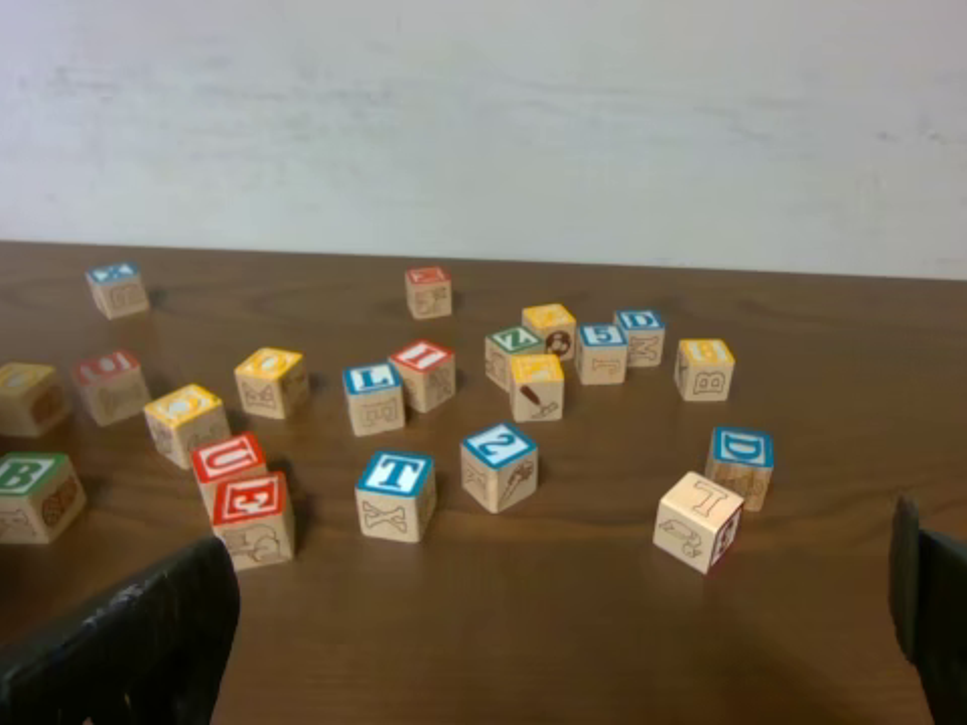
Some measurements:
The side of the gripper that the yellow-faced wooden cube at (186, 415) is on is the left.
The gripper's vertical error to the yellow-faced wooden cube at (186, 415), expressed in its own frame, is 99 mm down.
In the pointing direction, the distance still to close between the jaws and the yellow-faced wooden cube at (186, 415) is 228 mm.
